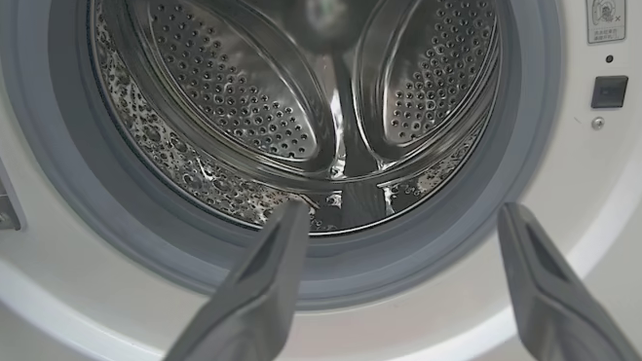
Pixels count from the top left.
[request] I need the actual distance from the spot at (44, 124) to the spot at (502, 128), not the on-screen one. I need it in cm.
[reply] about 28.1 cm
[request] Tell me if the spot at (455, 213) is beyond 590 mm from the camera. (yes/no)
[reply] no
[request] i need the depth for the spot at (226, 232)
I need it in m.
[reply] about 0.364 m
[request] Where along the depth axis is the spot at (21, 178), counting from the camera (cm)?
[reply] about 33.0 cm
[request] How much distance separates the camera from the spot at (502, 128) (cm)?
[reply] about 30.0 cm
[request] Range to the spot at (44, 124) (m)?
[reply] about 0.311 m
